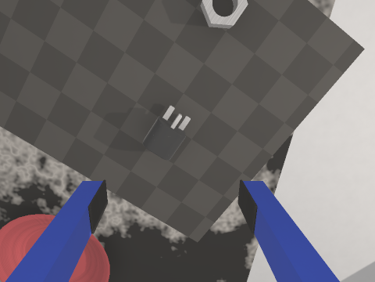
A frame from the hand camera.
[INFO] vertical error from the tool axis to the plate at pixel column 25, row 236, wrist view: down: 15.6 cm
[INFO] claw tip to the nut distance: 17.9 cm
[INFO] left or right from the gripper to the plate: left
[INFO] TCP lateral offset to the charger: left: 0.8 cm
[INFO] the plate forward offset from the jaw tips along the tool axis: 14.8 cm
